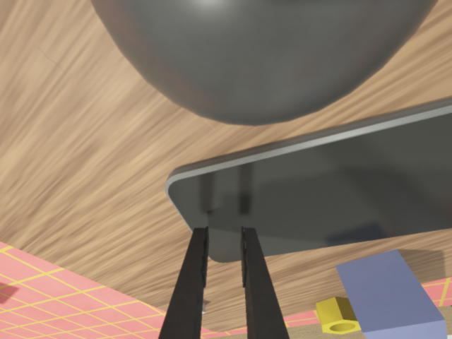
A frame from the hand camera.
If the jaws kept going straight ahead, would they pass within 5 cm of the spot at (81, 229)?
no
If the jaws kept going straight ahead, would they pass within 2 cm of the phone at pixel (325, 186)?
no
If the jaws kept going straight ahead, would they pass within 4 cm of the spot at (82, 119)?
no
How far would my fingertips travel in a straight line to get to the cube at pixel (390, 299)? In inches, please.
4.2
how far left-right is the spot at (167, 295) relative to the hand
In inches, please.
left: 2.0
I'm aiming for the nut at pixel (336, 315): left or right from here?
right
